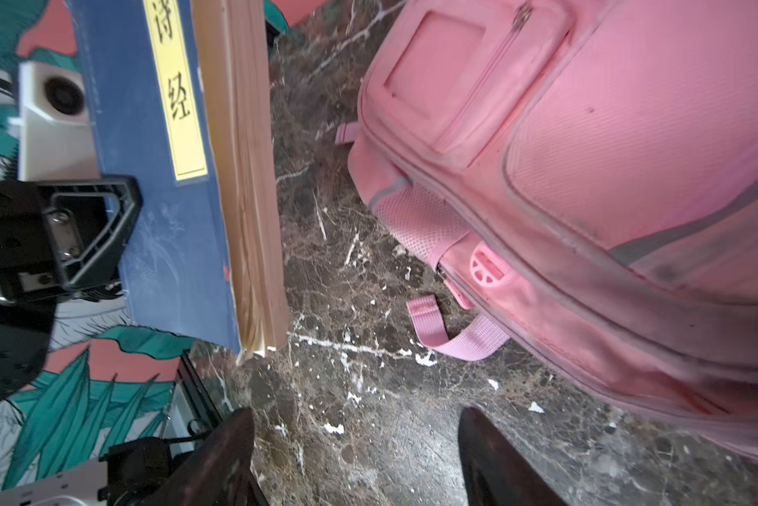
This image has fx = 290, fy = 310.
After a 90-degree counterclockwise rotation of the image, is the zip located at 523,12 positioned above or below the yellow label located at 172,92? Answer: above
Measuring how far the yellow label located at 172,92 is from the grey strip located at 634,250, with the tape's end hooked on the grey strip located at 634,250, which way does the tape run across the photo: left or right? Answer: left
To extend this photo's scene beyond the grey strip located at 634,250, continuing away from the gripper, should I add canvas on the right or left edge? Answer: right
In a depth map where nearer surfaces are rendered brighter, which of the grey strip located at 634,250 or the zip located at 523,12 would appear brighter? Answer: the grey strip
